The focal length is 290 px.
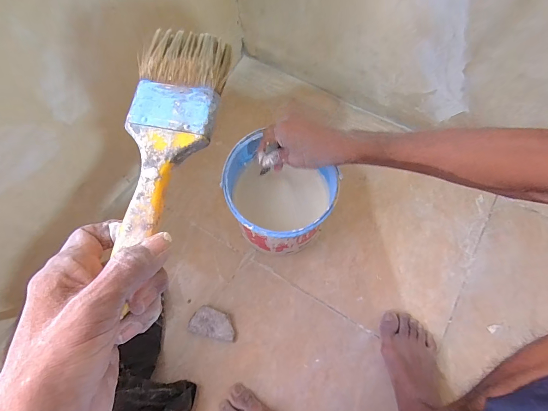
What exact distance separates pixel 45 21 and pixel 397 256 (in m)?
0.674

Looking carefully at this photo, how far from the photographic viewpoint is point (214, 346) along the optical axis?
548mm

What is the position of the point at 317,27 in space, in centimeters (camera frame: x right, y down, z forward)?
(9.1, -37.5, 62.1)

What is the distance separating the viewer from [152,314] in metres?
0.187

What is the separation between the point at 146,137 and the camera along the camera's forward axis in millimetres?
202

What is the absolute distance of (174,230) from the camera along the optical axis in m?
0.619

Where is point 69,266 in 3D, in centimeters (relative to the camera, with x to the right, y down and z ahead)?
(-11.7, 3.5, 16.6)

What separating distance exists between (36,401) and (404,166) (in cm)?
34.0

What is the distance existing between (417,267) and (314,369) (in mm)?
286

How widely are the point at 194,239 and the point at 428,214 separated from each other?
0.507m

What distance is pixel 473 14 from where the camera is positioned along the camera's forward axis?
45.4cm

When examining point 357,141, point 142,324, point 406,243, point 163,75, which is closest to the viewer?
point 142,324

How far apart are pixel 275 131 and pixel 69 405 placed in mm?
332

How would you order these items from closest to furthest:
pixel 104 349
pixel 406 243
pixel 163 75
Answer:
pixel 104 349 → pixel 163 75 → pixel 406 243

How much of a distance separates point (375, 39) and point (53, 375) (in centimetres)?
65.4

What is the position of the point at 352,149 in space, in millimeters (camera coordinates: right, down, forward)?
(94, -67, 349)

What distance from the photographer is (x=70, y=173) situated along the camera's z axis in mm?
492

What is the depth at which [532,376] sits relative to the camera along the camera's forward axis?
243 millimetres

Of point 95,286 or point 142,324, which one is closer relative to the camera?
point 95,286

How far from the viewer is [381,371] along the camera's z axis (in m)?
0.528

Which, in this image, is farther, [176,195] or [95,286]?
[176,195]

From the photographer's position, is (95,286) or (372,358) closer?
(95,286)

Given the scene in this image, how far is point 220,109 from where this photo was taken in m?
0.736
